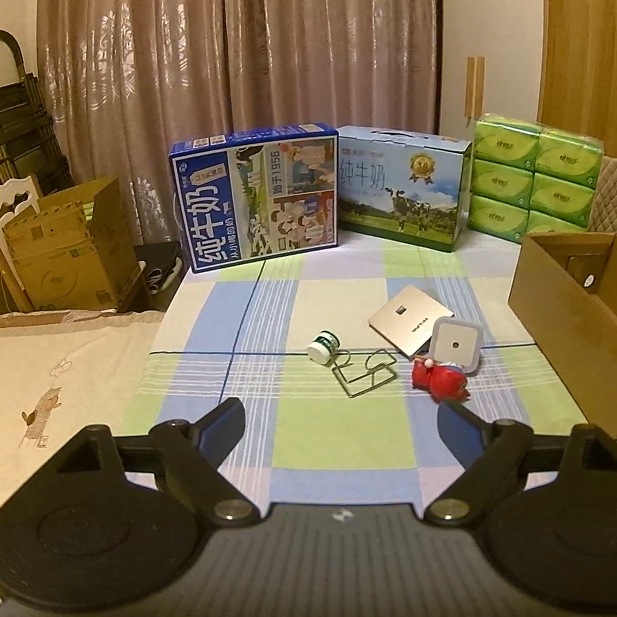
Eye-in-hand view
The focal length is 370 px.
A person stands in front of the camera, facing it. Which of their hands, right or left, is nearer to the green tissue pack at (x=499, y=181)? left
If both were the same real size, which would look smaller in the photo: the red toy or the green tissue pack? the green tissue pack
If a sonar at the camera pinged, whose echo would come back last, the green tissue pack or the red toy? the green tissue pack
